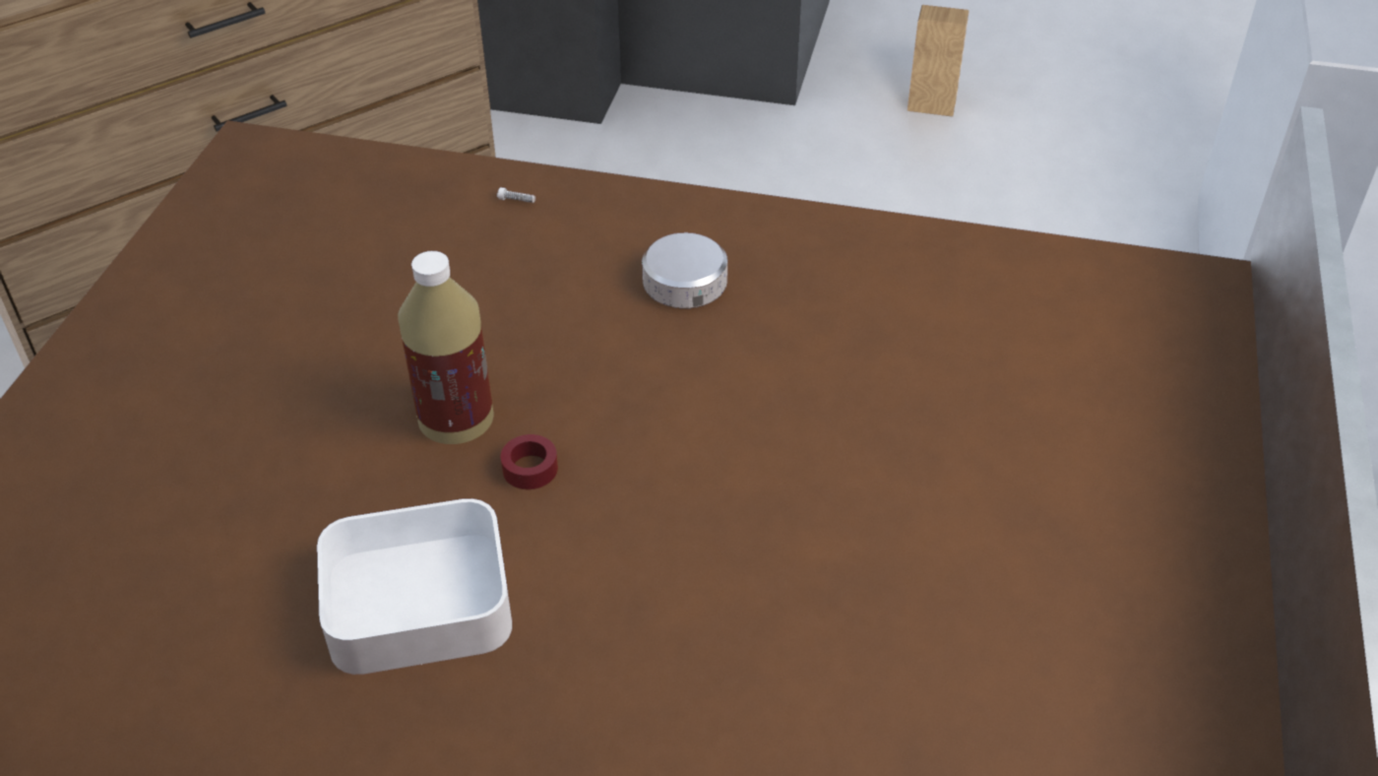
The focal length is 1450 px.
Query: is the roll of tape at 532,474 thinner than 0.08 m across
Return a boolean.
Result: True
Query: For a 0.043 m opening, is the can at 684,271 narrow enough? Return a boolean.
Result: False
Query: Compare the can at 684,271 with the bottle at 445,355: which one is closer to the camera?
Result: The bottle.
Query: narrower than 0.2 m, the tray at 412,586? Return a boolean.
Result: True
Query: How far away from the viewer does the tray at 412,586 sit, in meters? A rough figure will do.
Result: 1.2 m.
